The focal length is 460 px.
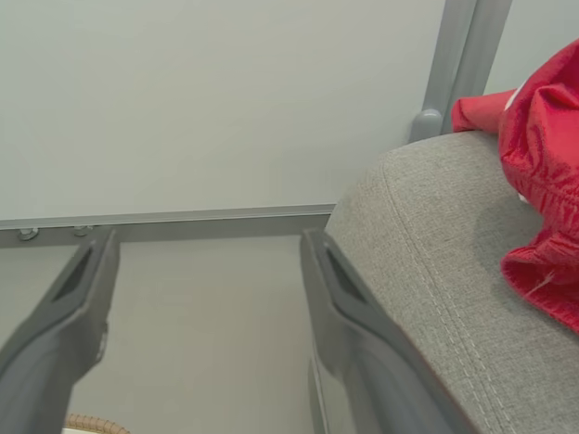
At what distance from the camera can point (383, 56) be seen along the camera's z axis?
2.070ft

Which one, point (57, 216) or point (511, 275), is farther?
point (57, 216)

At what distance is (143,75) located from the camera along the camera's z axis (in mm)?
591

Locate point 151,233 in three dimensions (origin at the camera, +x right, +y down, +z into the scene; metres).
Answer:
(-0.251, 0.031, 0.808)

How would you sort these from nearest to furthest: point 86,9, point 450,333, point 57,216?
1. point 450,333
2. point 86,9
3. point 57,216

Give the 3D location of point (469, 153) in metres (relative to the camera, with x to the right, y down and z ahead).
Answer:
(0.134, -0.049, 0.379)

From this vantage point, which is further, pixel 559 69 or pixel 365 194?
pixel 365 194

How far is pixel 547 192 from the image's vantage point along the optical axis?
23.0 cm

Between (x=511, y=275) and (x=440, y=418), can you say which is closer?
(x=440, y=418)

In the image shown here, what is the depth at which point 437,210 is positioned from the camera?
338 millimetres

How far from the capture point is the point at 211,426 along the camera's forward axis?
543mm

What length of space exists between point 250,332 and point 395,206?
363 millimetres

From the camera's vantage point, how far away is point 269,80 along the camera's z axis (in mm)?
626

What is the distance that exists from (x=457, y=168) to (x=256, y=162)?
384 millimetres

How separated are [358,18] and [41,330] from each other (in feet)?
1.972

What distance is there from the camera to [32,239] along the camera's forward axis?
0.777m

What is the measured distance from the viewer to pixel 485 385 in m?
0.245

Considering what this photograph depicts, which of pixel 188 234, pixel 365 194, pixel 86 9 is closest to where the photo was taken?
pixel 365 194

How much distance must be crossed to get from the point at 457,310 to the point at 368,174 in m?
0.165

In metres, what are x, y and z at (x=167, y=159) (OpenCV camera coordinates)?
(-0.186, -0.089, 0.678)

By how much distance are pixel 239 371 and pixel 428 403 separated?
0.567m

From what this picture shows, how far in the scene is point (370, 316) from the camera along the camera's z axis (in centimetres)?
8.5

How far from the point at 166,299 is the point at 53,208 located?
24.8cm
